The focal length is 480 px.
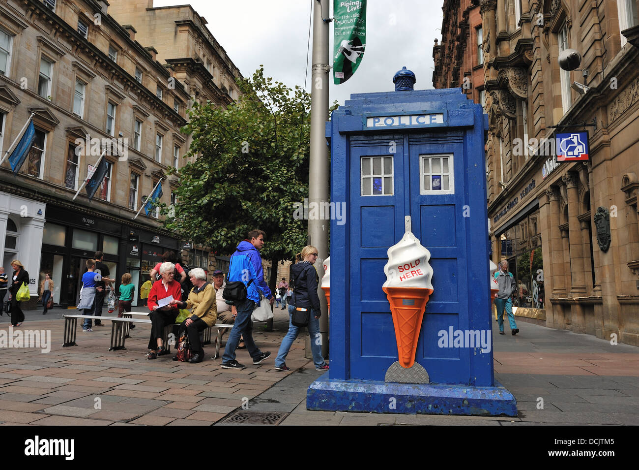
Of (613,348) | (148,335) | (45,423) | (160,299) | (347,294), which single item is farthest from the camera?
(148,335)

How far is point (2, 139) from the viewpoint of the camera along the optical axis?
1859cm

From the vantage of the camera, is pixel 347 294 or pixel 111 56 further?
pixel 111 56

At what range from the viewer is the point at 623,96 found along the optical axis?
1008 centimetres

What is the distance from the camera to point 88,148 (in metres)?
24.0

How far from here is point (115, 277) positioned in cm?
2644

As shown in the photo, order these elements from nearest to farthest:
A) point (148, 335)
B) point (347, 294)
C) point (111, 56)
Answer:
point (347, 294) < point (148, 335) < point (111, 56)

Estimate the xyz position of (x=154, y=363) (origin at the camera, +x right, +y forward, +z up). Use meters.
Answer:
(-2.40, 6.98, -1.87)

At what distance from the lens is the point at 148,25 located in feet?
120

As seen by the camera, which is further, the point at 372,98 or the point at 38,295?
the point at 38,295

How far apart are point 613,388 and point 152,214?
93.0 ft

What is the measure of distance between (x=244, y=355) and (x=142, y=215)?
23.1 meters

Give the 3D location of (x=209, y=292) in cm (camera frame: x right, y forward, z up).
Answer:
(-170, 742, -88)

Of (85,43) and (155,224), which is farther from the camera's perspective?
(155,224)

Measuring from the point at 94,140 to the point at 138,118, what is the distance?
16.8 feet

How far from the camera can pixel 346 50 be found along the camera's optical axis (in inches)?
300

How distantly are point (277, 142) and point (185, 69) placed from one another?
84.3 ft

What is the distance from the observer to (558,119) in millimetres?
14211

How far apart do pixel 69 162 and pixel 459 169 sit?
73.7ft

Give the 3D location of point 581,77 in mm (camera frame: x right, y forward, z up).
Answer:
(6742, 12344, 4057)

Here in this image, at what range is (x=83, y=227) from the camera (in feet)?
76.0

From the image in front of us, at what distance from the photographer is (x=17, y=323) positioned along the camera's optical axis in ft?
39.8

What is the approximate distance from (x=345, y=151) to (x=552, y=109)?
491 inches
